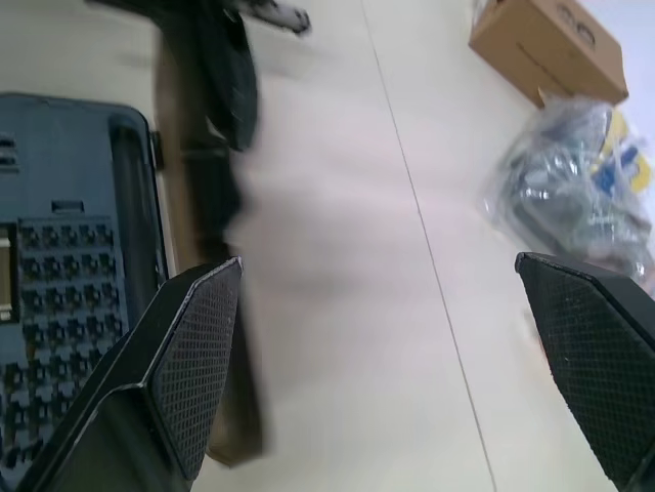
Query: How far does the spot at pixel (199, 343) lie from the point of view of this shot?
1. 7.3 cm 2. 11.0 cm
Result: 1. 7.3 cm
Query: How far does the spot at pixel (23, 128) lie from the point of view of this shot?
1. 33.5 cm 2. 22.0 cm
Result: 2. 22.0 cm
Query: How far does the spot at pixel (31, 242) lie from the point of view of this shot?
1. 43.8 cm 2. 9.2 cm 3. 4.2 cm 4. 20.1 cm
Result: 4. 20.1 cm
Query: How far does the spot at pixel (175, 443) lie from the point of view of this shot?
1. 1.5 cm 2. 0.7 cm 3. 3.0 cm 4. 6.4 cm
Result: 4. 6.4 cm
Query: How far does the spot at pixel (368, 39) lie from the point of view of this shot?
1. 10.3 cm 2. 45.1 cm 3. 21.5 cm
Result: 2. 45.1 cm
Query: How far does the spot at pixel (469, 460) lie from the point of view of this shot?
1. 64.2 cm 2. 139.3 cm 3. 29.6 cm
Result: 3. 29.6 cm
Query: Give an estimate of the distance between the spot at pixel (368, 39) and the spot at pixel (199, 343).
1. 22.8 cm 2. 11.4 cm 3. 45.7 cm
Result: 3. 45.7 cm
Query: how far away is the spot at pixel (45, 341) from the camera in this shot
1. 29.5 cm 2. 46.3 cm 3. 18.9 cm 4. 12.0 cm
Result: 3. 18.9 cm
